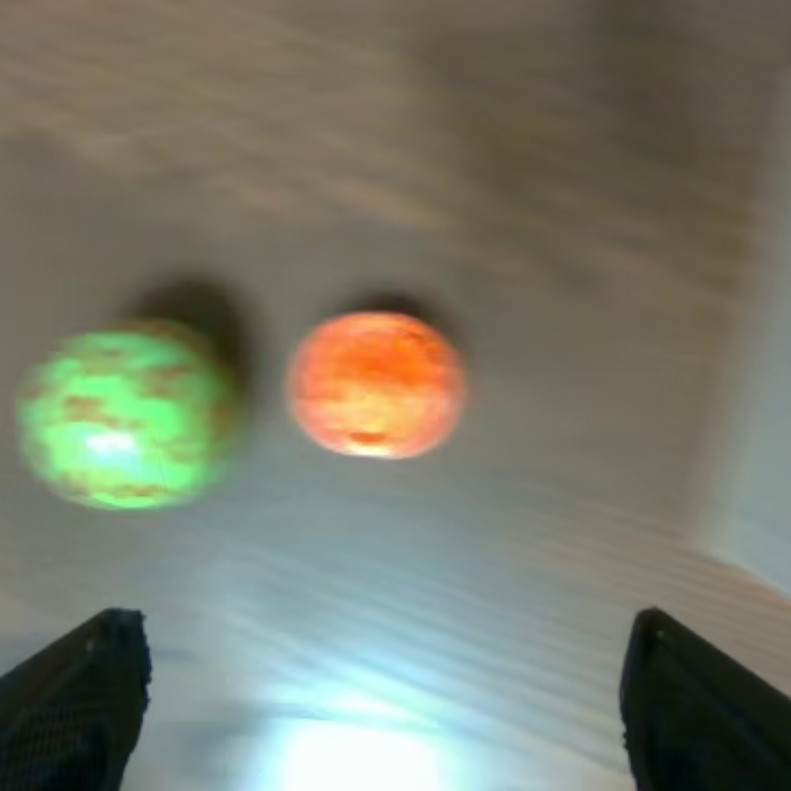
> Figure out whether the green ball seen at <130, 403> lies left or right of the hand.
A. left B. right
A.
> How big is the sideways gap from the hand to the orange ball seen at <379, 374>, and which way? [cm]
0.3 cm to the right.
> How far should the end effector advance along its axis to be level with the orange ball seen at <379, 374>?
A. 32.6 cm B. 15.9 cm
B.
> Along the viewing direction, how far away is the green ball seen at <130, 403>?
A. 5.7 cm B. 11.3 cm C. 2.9 cm D. 22.0 cm
D.
